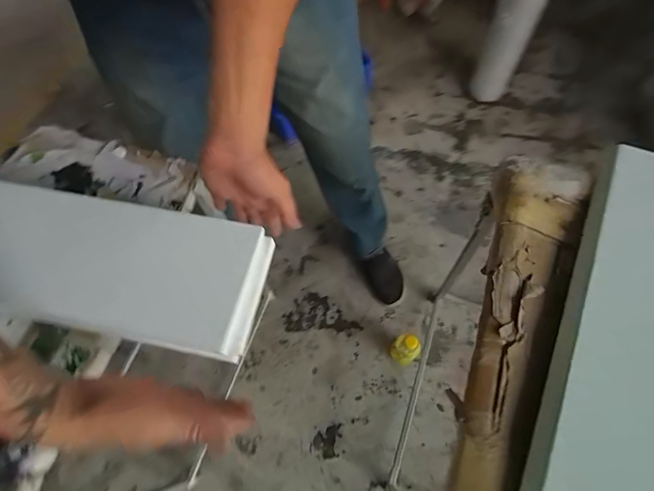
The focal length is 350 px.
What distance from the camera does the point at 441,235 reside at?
3.693 ft

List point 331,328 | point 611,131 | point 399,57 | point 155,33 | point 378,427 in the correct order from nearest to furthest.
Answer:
point 155,33 < point 378,427 < point 331,328 < point 611,131 < point 399,57

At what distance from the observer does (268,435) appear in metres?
0.89

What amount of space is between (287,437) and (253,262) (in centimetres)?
70.4

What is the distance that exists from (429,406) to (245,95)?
2.808 feet

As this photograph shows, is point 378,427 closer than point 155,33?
No

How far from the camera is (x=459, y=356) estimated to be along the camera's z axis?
928mm

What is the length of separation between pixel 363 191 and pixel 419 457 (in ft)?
2.13

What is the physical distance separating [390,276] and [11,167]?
0.84 m

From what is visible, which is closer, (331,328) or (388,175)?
(331,328)

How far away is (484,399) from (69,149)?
660 millimetres

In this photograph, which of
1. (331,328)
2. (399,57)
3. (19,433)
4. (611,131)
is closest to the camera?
(19,433)

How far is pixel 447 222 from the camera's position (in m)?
1.13

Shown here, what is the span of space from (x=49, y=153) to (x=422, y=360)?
2.858 feet

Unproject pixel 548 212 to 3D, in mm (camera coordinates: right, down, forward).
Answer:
(285, -42, 451)

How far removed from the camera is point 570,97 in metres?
1.31

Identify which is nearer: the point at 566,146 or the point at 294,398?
the point at 294,398

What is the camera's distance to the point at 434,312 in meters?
0.95

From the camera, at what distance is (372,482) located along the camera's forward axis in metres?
0.82

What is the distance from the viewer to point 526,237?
0.43 m

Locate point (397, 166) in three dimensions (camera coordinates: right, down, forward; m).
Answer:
(0.247, -0.275, 1.221)

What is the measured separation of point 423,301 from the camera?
1000mm

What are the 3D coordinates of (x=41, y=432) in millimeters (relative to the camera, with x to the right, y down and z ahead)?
(-207, 136, 254)
